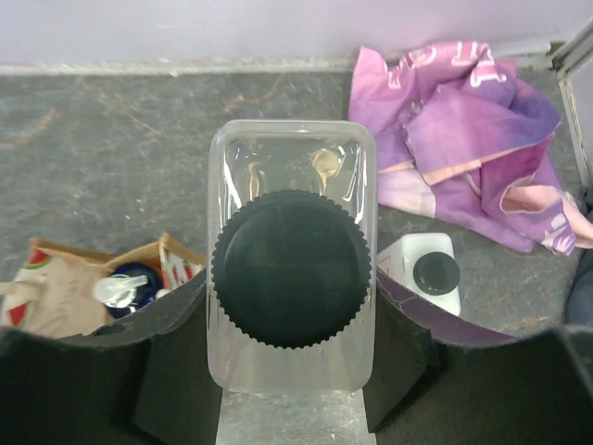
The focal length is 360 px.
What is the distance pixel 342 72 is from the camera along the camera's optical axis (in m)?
0.547

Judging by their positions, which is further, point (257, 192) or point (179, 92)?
point (179, 92)

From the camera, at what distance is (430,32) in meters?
0.503

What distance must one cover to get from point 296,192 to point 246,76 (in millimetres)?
499

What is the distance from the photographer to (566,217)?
0.418 metres

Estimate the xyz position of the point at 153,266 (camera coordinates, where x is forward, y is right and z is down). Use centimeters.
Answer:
(34.6, -13.7, 4.1)

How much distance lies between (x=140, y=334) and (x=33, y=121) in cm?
59.8

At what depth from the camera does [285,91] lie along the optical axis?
538 mm

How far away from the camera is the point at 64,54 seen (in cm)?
51.6

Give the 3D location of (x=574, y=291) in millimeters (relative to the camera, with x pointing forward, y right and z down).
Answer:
(459, 356, 87)

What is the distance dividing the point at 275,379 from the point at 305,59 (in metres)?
0.516

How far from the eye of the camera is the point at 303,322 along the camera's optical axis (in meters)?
0.094

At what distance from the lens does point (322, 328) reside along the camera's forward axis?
0.094 meters

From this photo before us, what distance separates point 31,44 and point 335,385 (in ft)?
2.047

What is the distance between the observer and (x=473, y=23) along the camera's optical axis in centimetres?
49.6

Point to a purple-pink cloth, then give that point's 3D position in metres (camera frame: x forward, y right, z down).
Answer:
(464, 120), at (0.458, 0.214, -0.131)

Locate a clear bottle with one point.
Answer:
(291, 269)

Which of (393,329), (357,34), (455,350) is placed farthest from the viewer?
(357,34)

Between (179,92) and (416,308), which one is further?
(179,92)
